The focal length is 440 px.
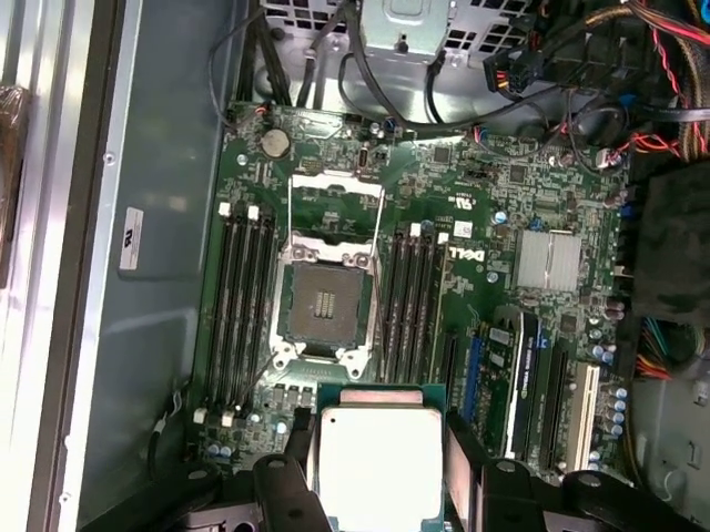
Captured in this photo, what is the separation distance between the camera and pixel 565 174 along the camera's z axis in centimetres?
32.7

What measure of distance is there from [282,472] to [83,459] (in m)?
0.120

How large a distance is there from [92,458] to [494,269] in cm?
27.2

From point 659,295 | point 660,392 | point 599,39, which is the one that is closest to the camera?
point 599,39

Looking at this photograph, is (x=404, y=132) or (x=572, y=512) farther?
(x=404, y=132)

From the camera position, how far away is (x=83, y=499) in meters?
0.182

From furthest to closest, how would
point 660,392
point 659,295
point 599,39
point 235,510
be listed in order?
point 660,392, point 659,295, point 599,39, point 235,510

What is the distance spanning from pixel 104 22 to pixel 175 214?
0.362 ft

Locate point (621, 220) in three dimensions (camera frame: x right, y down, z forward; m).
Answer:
(0.201, -0.041, 0.326)

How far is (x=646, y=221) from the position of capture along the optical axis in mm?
296

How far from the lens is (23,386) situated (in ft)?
1.107

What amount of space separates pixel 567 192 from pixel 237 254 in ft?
0.816

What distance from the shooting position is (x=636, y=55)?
0.255 metres

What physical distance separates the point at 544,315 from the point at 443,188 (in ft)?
0.396

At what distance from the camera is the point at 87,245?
174 mm

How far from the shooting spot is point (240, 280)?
32.2 cm

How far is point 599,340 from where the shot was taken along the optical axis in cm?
32.7

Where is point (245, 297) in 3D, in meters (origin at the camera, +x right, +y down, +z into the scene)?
(-0.078, 0.017, 0.322)

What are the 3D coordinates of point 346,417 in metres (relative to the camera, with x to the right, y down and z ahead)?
(-0.002, 0.047, 0.146)

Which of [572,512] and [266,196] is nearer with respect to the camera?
[572,512]

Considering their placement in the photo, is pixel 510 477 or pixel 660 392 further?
pixel 660 392

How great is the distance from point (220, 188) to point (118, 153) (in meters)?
0.151

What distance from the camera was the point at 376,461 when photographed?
14.5 cm
